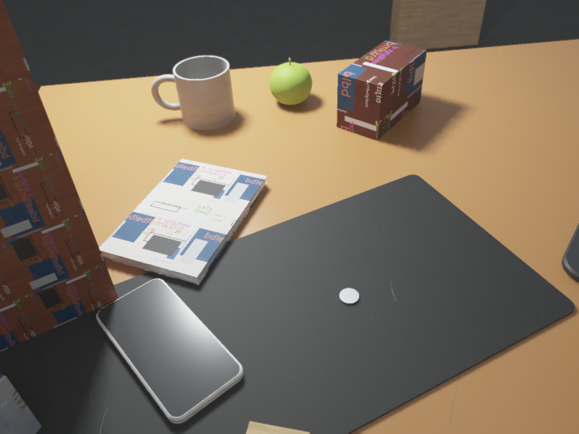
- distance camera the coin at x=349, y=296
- 49.3 centimeters
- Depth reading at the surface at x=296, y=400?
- 41.7 centimeters
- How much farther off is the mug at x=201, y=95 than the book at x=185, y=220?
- 13.2 centimeters
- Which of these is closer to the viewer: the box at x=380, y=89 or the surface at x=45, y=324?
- the surface at x=45, y=324
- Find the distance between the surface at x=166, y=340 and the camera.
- 45.6 centimeters
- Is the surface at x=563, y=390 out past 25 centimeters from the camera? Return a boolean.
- true
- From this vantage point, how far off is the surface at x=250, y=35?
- 281.4 centimeters
